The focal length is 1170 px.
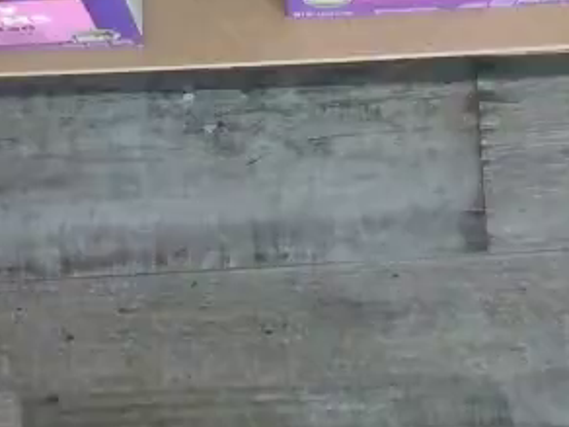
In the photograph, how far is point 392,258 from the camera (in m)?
0.597

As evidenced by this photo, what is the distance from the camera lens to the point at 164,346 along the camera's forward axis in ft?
1.941

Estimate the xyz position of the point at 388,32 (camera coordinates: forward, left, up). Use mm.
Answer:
(544, -47, 81)

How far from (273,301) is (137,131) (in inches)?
4.47

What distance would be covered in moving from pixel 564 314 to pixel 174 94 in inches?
8.95

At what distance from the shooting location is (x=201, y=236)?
60.1cm

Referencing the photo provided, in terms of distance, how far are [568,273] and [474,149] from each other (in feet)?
0.256

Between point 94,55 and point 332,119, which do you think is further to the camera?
point 332,119

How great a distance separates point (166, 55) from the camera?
0.547 metres

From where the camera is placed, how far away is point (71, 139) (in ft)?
2.008

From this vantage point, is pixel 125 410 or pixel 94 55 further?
pixel 125 410

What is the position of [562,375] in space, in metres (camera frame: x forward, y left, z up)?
(0.585, -0.137, -0.080)

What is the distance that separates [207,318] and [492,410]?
0.149 metres

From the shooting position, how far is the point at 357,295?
0.594 metres

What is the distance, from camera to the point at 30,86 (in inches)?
24.30

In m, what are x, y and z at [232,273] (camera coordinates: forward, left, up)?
(0.597, 0.026, -0.031)

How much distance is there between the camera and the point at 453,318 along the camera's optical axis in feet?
1.938

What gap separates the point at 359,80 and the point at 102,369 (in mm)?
198

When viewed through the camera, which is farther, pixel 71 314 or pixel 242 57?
pixel 71 314

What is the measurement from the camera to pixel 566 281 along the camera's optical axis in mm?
593

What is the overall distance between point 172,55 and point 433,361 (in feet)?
0.648
